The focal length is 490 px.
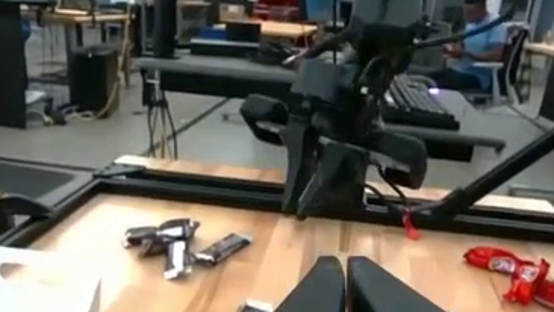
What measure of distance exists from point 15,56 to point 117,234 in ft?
12.85

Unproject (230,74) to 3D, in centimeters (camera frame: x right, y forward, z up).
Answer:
(-9.7, 106.5, 17.1)

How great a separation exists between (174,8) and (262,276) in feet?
2.52

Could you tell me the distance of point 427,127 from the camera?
1.02 meters

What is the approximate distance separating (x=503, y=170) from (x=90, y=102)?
4.50m

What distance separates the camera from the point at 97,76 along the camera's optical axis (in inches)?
180.61

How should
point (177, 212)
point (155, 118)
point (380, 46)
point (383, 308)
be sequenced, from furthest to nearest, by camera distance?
1. point (155, 118)
2. point (177, 212)
3. point (380, 46)
4. point (383, 308)

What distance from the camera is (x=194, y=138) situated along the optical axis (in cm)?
382.5

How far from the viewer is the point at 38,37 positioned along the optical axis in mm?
5017

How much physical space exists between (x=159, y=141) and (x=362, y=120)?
92.1 centimetres

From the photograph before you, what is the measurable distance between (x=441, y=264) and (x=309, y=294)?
0.56 m

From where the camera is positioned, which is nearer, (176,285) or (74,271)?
(74,271)

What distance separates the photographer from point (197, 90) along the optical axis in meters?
1.10

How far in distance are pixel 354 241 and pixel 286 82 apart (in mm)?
485

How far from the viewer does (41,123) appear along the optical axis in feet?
14.07

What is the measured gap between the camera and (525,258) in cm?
62.0

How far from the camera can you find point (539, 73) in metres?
4.42

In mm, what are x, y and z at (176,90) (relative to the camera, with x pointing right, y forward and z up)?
(-221, 1111, 144)

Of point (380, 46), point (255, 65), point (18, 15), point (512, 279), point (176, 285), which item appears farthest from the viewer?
point (18, 15)

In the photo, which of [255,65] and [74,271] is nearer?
[74,271]

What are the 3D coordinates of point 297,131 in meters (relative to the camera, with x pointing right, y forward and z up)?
(0.020, 0.466, 0.023)

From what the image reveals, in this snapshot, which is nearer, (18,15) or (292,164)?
(292,164)

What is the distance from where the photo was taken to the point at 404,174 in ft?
1.47
